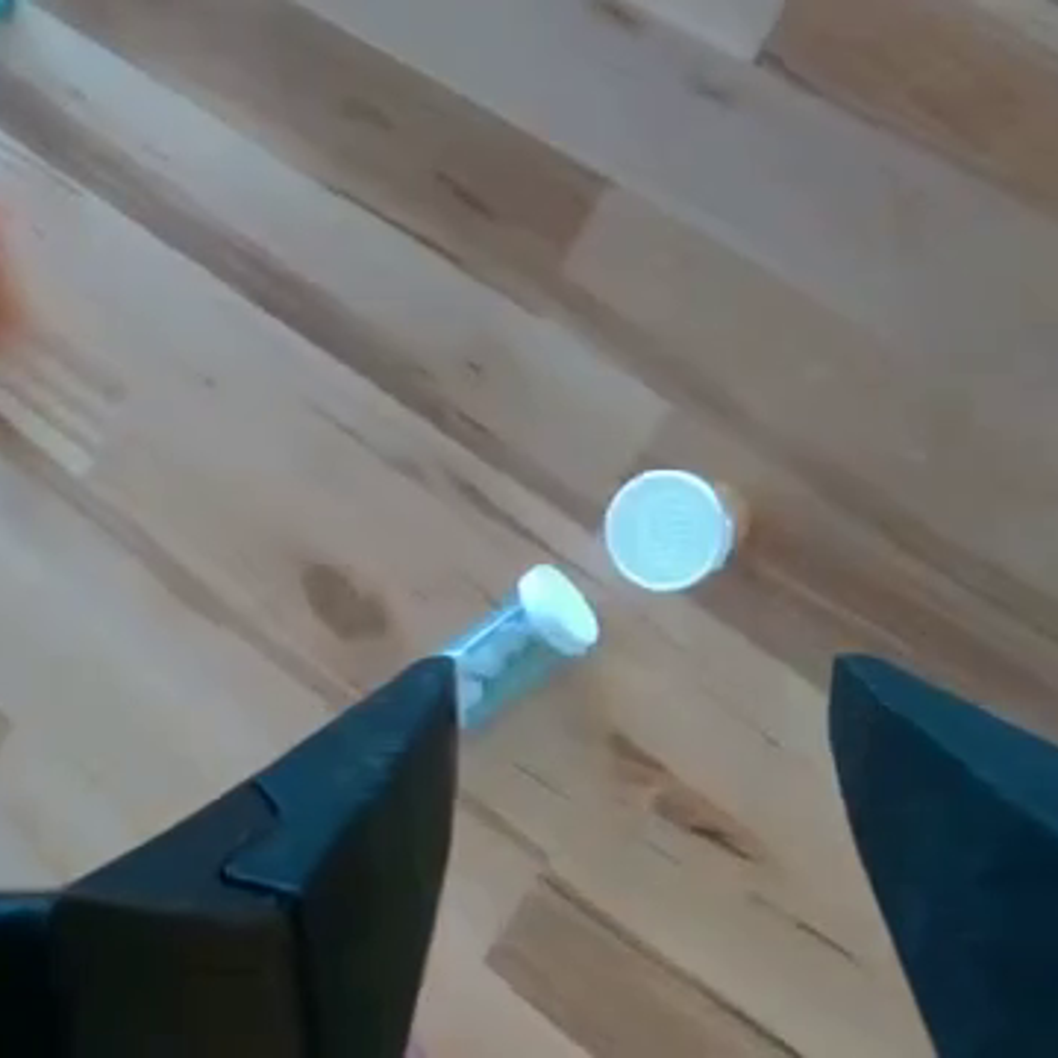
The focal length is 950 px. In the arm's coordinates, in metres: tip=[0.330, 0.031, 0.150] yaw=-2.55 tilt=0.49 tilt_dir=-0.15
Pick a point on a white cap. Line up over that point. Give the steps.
White cap: pixel (671, 530)
Going straight down, the gripper lands at: (826, 580)
Gap right in the picture: about -0.025 m
Gap up in the picture: about 0.015 m
Picture right, in the arm's axes = (cos(yaw), sin(yaw)) = (cos(-2.55), sin(-2.55)) = (-0.830, -0.558)
Picture up, in the arm's axes = (-sin(yaw), cos(yaw)) = (0.558, -0.830)
Move = gap right * picture right + gap up * picture up = -0.025 * (-0.830, -0.558) + 0.015 * (0.558, -0.830) = (0.029, 0.002) m
Goal = tip + move = (0.330, 0.031) + (0.029, 0.002) = (0.359, 0.033) m
Length of the move = sqrt(0.029^2 + 0.002^2) = 0.029 m
Lined up to begin with (within 0.02 m)? 0.029 >= 0.02, so no
